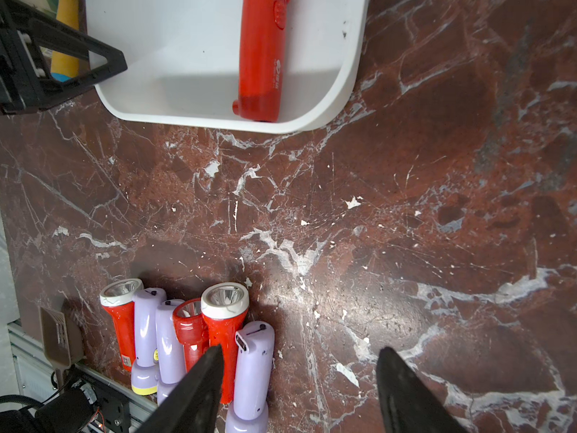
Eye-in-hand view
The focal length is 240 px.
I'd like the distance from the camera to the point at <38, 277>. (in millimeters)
486 millimeters

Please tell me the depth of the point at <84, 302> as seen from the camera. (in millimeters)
430 millimeters

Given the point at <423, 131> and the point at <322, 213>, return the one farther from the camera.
The point at <322, 213>

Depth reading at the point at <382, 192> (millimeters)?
202 millimeters

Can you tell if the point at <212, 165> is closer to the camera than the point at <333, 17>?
No

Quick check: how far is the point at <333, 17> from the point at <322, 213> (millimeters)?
151 millimeters

